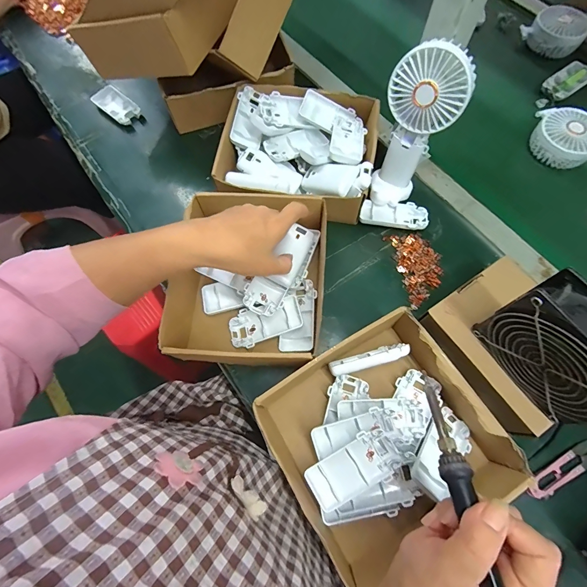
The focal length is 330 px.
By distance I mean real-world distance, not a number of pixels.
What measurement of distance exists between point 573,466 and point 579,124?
0.466 m

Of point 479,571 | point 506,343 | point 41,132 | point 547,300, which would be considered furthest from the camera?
point 41,132

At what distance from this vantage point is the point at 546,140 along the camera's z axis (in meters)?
0.494

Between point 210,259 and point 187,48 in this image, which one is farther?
point 187,48

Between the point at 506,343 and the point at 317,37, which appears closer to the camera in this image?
the point at 506,343

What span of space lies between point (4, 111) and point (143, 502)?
39.63 inches

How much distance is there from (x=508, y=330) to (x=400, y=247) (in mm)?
185

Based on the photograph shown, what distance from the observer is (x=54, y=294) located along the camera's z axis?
301 millimetres

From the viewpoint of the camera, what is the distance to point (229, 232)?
0.324 metres

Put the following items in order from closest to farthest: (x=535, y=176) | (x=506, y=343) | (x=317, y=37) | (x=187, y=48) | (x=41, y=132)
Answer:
(x=506, y=343) < (x=187, y=48) < (x=535, y=176) < (x=317, y=37) < (x=41, y=132)

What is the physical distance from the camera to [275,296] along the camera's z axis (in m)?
0.415

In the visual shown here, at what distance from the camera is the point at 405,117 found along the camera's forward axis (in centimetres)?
39.2

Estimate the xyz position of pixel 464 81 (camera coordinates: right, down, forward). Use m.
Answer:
(0.177, -0.219, 0.337)

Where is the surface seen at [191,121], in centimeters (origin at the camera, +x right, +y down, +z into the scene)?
(-16.7, -28.0, 52.9)

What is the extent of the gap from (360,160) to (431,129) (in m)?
0.089

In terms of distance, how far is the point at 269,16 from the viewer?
431 mm

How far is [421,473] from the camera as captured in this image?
32.6 cm

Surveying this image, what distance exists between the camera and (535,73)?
583mm

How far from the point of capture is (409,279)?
0.443 meters

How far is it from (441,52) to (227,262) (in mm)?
304

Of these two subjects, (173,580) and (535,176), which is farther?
(535,176)

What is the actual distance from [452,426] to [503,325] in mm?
140

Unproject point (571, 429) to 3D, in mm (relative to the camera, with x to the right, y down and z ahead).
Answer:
(325, 159, 380)
